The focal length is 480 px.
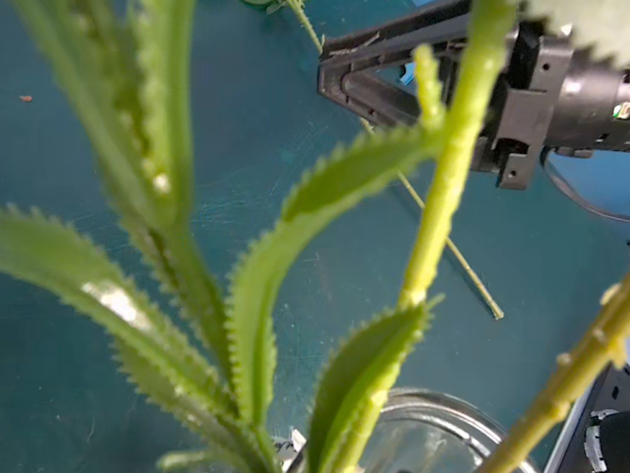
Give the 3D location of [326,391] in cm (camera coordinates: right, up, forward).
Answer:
(0.2, -3.0, 10.5)

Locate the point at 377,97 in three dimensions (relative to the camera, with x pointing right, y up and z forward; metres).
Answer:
(0.029, 0.062, 0.227)

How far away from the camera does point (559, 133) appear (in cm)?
21.7

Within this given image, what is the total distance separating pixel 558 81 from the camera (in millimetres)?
197

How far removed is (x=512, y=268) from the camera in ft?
1.605

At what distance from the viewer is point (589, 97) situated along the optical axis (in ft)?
0.677

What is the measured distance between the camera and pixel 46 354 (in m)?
0.280

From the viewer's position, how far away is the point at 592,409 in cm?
45.3

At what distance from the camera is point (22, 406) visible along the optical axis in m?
0.266

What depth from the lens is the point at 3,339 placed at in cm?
27.3

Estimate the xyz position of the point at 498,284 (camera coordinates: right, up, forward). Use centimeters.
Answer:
(17.4, -4.2, 47.2)

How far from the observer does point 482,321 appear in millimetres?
444
